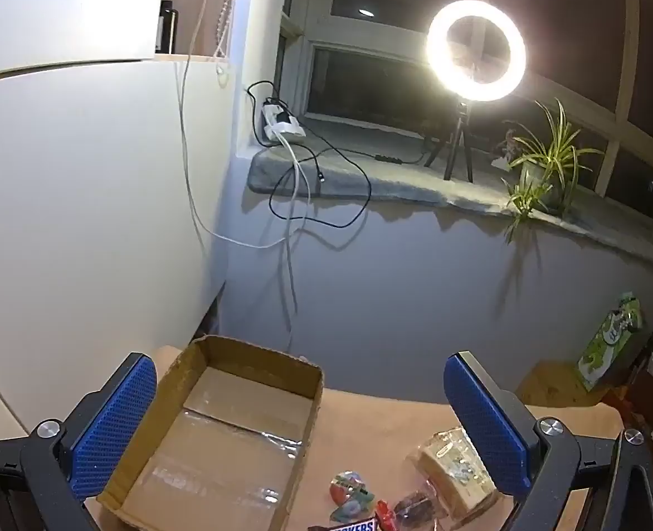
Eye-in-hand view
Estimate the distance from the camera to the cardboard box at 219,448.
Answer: 33.3 centimeters.
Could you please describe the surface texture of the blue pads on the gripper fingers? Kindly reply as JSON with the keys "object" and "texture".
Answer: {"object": "blue gripper pads", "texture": "small raised bumps"}
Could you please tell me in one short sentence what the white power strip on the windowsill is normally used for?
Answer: It is used to supply electricity to several plugged-in devices.
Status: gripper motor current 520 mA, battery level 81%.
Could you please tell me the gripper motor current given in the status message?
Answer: It is 520 mA.
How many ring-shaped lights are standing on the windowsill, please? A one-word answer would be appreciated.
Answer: One
